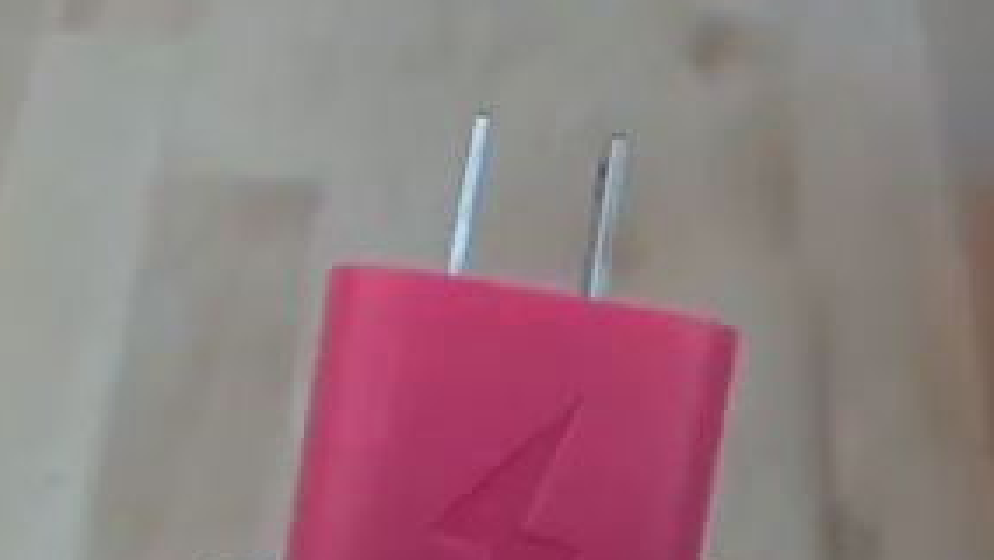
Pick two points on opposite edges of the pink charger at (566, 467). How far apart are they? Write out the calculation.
True size ≈ 3.2 cm
Edge pixels: (309, 423), (712, 493)
Apparent size = √((712 − 309)² + (493 − 423)²) = 409 px
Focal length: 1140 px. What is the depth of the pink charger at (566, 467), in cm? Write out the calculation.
Depth = focal length × true size ÷ apparent size = 1140 × 3.2 ÷ 409 = 8.9 cm
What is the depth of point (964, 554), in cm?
28.6
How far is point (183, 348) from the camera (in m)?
0.310
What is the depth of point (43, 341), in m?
0.311
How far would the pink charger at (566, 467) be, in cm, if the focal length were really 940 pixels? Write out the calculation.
Depth = focal length × true size ÷ apparent size = 940 × 3.2 ÷ 409 = 7.4 cm
